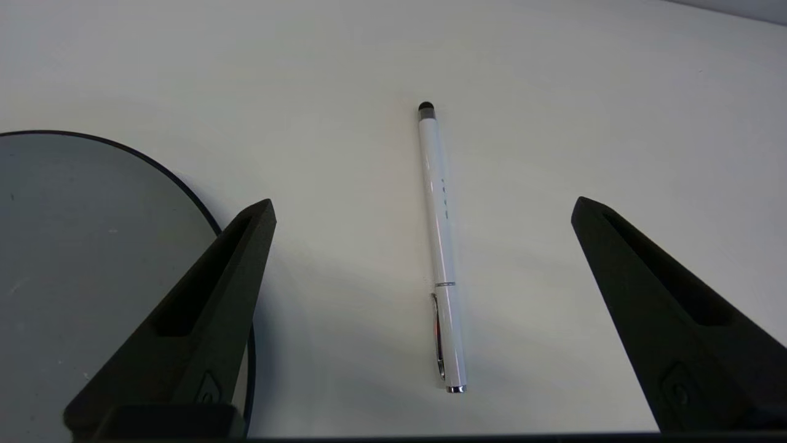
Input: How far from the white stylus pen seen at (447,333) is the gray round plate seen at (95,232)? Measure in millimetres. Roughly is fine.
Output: 179 mm
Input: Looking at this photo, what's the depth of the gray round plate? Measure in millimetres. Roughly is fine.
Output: 194 mm
